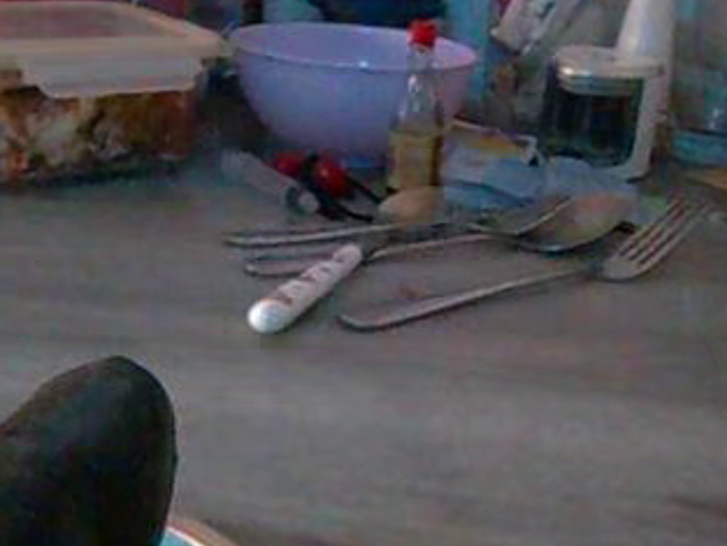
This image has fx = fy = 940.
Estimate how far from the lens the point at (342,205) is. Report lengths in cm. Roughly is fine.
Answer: Approximately 47 cm
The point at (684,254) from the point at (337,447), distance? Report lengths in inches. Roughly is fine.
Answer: Approximately 9 in
